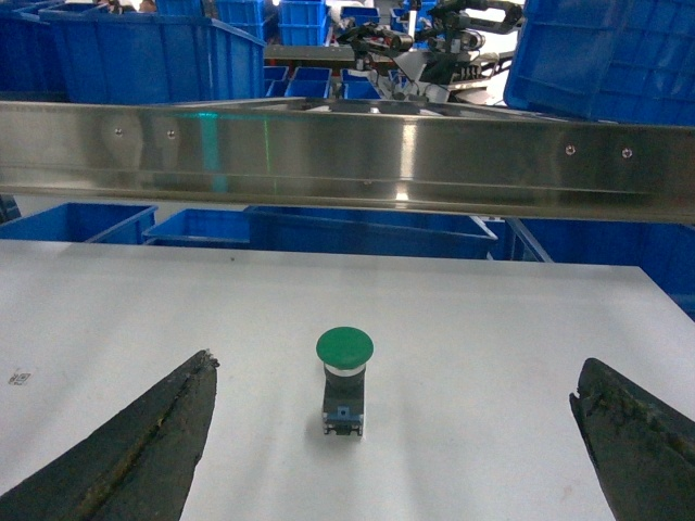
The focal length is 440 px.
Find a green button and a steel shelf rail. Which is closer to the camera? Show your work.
Green button: at (343, 347), depth: about 29.0 cm
Steel shelf rail: at (507, 165), depth: about 44.2 cm
Comparison: 29.0 < 44.2
Closer: green button
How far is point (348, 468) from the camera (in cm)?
29.1
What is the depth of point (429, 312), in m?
0.445
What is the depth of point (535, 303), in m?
0.462
